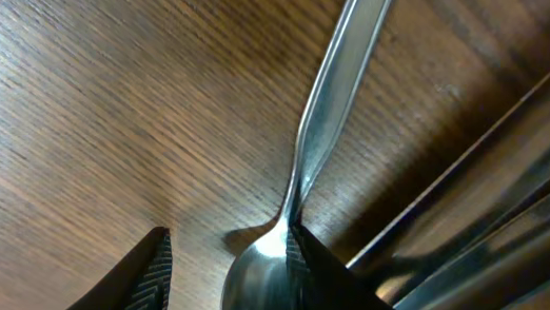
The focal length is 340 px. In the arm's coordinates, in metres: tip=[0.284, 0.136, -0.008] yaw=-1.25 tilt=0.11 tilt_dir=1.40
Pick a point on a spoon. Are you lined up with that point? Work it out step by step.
Spoon: pixel (259, 287)
Where the gripper would land: (229, 234)
Error right in the image ≈ 0.010 m
Error up in the image ≈ -0.019 m
Image right, in the arm's axes = (cos(yaw), sin(yaw)) = (cos(-1.25), sin(-1.25)) = (0.315, -0.949)
Image up, in the arm's axes = (-sin(yaw), cos(yaw)) = (0.949, 0.315)
Move = error right × image right + error up × image up = 0.010 × (0.315, -0.949) + (-0.019) × (0.949, 0.315) = (-0.015, -0.015) m
Goal = tip + move = (0.284, 0.136) + (-0.015, -0.015) = (0.269, 0.121) m
Distance to move = √((-0.015)² + (-0.015)²) = 0.021 m
Lined up (within 0.02 m)? 0.021 ≥ 0.02, so no
